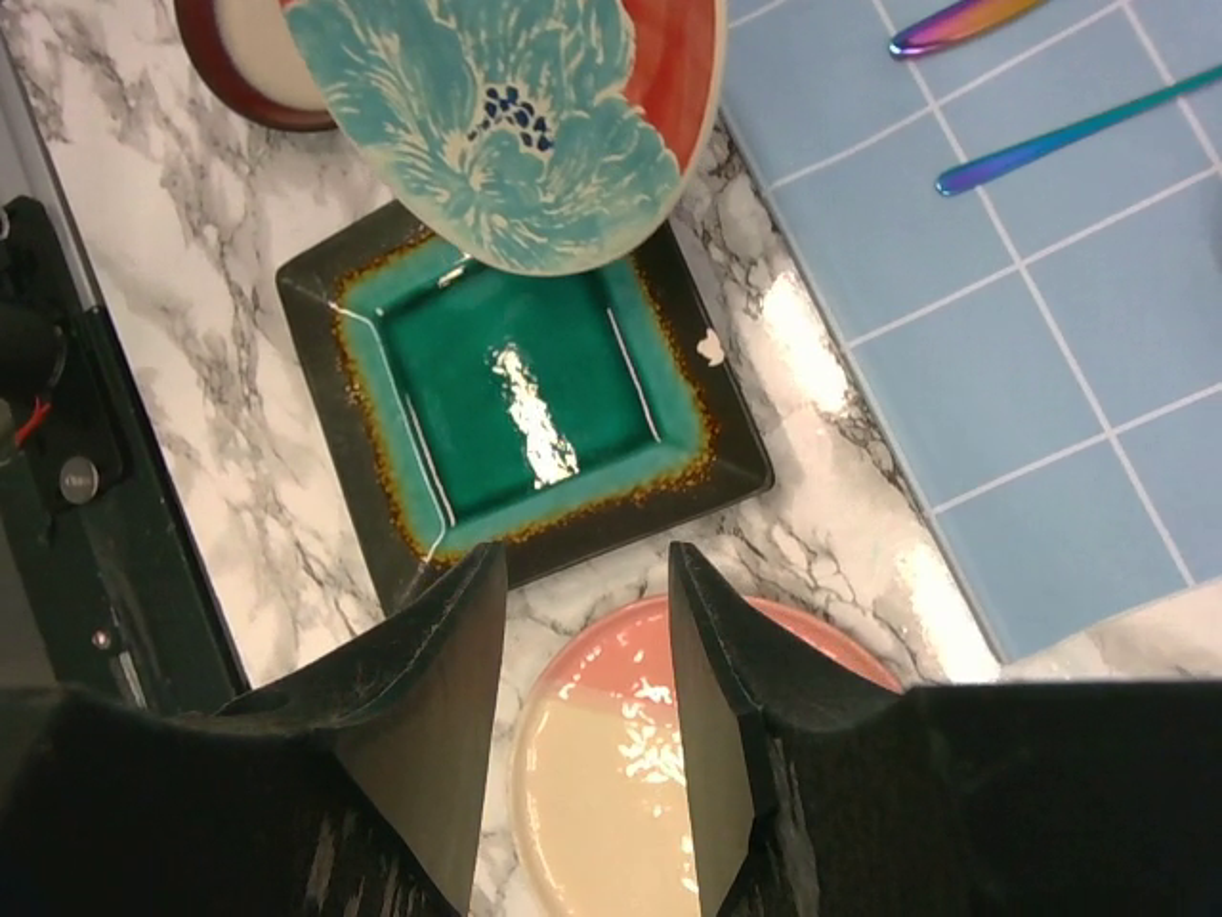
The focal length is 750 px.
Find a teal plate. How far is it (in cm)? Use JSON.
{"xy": [554, 419], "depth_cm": 37.3}
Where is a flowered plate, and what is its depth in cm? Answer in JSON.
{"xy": [537, 128], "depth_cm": 28.4}
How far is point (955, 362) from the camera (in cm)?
33.0
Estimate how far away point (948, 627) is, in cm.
33.4
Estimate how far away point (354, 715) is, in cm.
6.8
